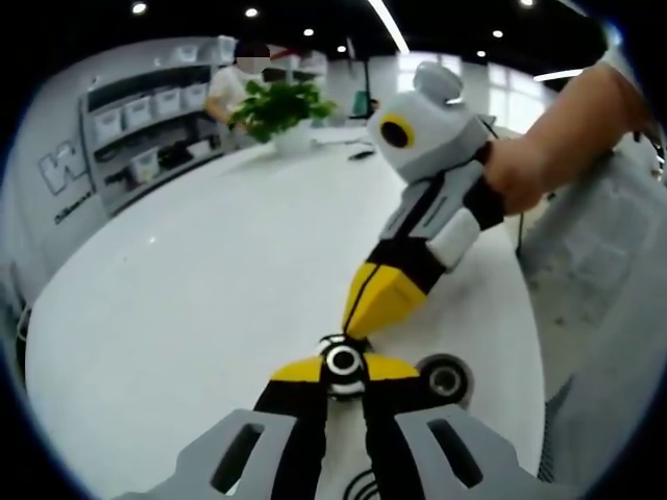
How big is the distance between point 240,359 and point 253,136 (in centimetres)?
73.0

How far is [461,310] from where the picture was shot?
6.37 inches

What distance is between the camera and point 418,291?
0.115 meters

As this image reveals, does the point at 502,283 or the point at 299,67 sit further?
the point at 299,67

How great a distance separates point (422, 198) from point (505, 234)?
0.644 ft

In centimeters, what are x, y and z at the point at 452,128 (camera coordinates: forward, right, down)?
(10.9, 7.1, -8.0)

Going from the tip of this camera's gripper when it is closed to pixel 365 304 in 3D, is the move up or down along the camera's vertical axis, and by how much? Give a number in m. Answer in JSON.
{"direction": "up", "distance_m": 0.032}

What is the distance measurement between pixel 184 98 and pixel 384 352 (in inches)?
94.99

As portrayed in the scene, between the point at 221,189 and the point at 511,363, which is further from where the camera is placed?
the point at 221,189

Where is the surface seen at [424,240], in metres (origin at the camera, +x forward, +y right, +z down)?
(0.114, 0.046, -0.009)

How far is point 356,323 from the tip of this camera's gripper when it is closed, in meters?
0.022

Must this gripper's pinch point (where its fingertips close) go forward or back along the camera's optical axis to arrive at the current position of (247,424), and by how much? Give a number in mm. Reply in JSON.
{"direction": "back", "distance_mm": 64}

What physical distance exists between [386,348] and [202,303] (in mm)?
174

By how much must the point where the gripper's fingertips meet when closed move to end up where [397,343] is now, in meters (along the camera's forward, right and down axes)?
(0.031, 0.038, 0.004)

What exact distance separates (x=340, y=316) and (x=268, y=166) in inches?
23.76

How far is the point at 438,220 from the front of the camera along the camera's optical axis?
11.5 centimetres

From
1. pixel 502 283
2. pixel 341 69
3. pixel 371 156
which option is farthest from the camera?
pixel 341 69

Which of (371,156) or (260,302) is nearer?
(260,302)

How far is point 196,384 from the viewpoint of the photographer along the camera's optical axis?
0.119 metres

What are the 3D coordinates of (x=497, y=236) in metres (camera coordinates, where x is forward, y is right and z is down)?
(0.244, 0.215, -0.026)

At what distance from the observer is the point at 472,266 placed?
8.01 inches

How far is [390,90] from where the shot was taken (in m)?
3.591

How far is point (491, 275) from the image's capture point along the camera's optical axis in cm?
19.0

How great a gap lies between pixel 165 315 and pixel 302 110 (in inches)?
27.08

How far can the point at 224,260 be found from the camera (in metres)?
0.241

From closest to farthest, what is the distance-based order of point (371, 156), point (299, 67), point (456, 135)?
point (456, 135) → point (371, 156) → point (299, 67)

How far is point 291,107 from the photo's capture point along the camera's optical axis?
0.583 m
